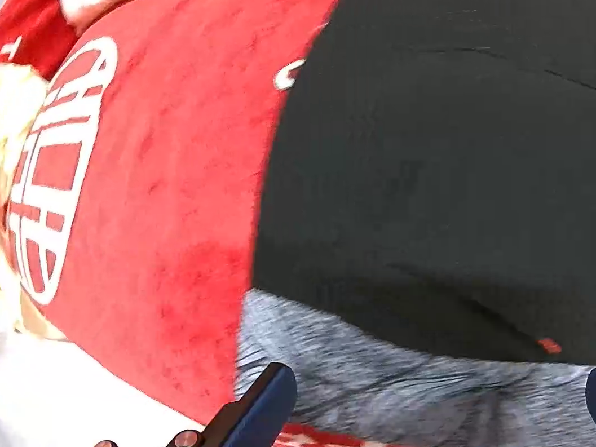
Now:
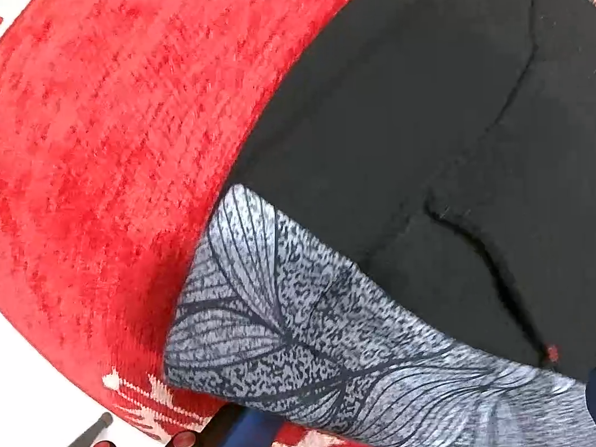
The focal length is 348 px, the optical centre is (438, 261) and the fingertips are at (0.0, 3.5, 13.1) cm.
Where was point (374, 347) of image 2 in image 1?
[368, 371]
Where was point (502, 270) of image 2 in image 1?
[458, 290]
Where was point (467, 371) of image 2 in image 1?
[450, 377]
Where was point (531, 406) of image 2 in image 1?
[537, 399]
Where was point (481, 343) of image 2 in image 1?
[459, 353]
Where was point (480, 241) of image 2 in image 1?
[423, 274]
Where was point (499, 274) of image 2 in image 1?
[458, 293]
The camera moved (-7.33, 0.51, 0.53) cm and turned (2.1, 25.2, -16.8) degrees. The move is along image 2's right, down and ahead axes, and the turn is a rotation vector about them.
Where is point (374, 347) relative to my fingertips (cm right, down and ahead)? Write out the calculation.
Match in image 1: (368, 371)
Lens distortion: small
Corrected for the turn = (368, 371) rotated by (-2.1, -25.2, 16.8) degrees = (137, 356)
Disparity in x = 137 - 374 = -237 px
Pixels from centre = 137 - 438 = -301 px
Depth = (focal length * move right - pixels from centre * move ahead) / disparity = (348 * (-7.33) - (-301) * 0.53) / (-237) = (-2550.84 - (-159.53)) / (-237) = -2391.31 / (-237) = 10.1 cm
Right of the camera = (x - centre x) * depth / focal length = (374 - 438) * 10.1 / 348 = -1.9 cm
Down from the camera = (y - centre y) * depth / focal length = (347 - 261) * 10.1 / 348 = 2.5 cm
Offset = (right, down, depth) - fingertips = (-1.9, 2.5, 10.1) - (0.0, 3.5, 13.1) = (-1.9, -1.0, -3.0) cm
Between the fingers? maybe
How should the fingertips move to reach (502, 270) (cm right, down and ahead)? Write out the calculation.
Match in image 1: (458, 290)
Lens distortion: small
Corrected for the turn = (458, 290) rotated by (-2.1, -25.2, 16.8) degrees = (288, 287)
Disparity in x = 288 - 502 = -214 px
Pixels from centre = 288 - 438 = -150 px
Depth = (focal length * move right - pixels from centre * move ahead) / disparity = (348 * (-7.33) - (-150) * 0.53) / (-214) = (-2550.84 - (-79.5)) / (-214) = -2471.34 / (-214) = 11.5 cm
Right of the camera = (x - centre x) * depth / focal length = (502 - 438) * 11.5 / 348 = 2.1 cm
Down from the camera = (y - centre y) * depth / focal length = (270 - 261) * 11.5 / 348 = 0.3 cm
Offset = (right, down, depth) - fingertips = (2.1, 0.3, 11.5) - (0.0, 3.5, 13.1) = (2.1, -3.2, -1.6) cm
Between the fingers? no
